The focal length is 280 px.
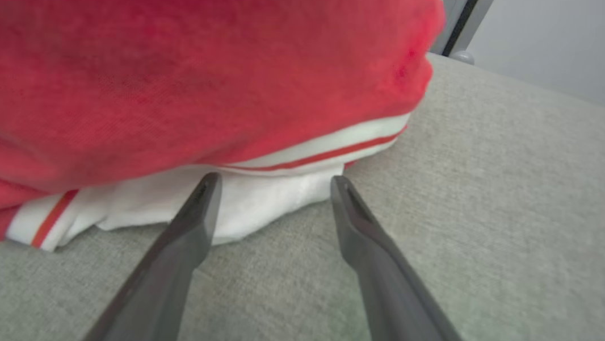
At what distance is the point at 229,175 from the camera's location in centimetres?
10.8

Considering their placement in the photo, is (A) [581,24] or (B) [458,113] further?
(A) [581,24]

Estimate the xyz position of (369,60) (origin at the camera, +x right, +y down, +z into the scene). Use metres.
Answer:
(0.017, -0.029, 0.074)

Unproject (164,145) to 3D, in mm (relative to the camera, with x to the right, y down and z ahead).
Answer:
(-34, -6, 65)

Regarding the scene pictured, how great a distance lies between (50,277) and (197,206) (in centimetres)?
6.1

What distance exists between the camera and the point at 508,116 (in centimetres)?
17.3

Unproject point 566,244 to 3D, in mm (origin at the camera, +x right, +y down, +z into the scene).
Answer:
(107, 30, 118)

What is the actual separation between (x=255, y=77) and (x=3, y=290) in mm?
114

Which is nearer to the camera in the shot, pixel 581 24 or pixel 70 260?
pixel 70 260

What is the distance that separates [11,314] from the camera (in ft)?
0.26

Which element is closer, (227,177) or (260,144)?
(260,144)

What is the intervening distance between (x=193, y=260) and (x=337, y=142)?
0.196 feet

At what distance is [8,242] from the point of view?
0.305ft

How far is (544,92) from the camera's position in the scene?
8.03 inches

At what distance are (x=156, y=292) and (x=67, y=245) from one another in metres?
0.06

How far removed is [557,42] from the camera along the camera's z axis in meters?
0.40

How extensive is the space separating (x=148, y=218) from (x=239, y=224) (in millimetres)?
34

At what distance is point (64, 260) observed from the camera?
9.2 cm

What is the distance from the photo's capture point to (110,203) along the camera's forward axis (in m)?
0.10

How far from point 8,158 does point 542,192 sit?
0.646 feet

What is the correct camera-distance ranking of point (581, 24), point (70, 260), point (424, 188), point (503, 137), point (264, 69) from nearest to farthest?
point (264, 69), point (70, 260), point (424, 188), point (503, 137), point (581, 24)

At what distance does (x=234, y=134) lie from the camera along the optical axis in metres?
0.07

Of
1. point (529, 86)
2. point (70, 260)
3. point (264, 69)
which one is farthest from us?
point (529, 86)
